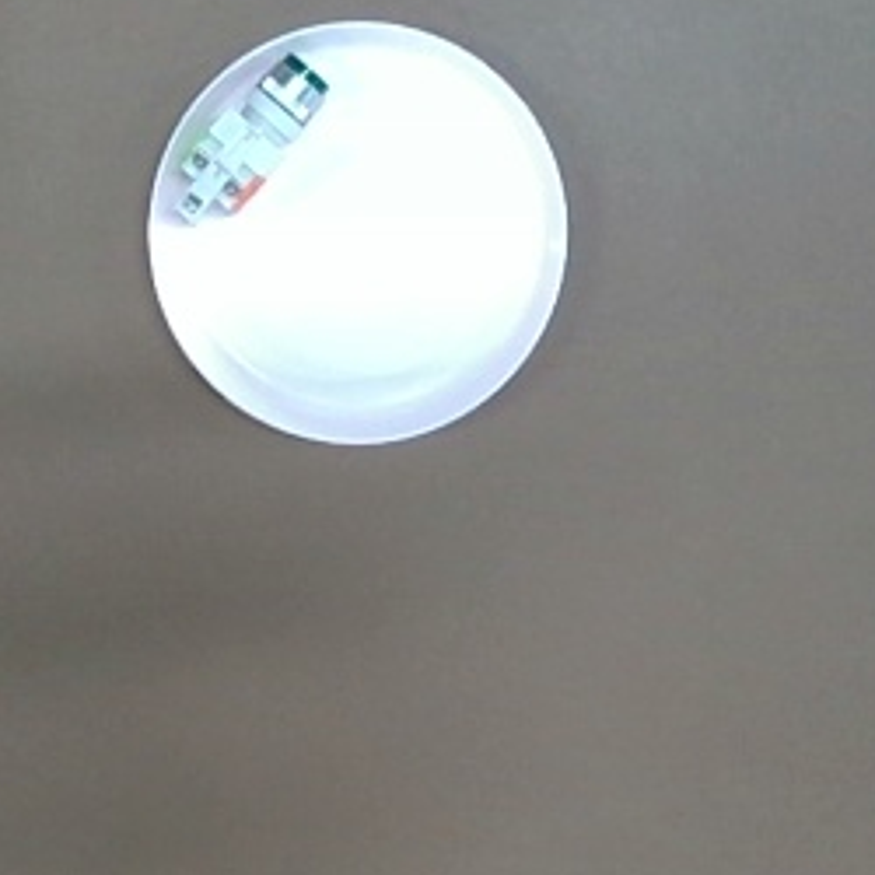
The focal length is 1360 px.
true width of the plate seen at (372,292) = 7.2 in
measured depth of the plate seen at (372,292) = 24.2 in
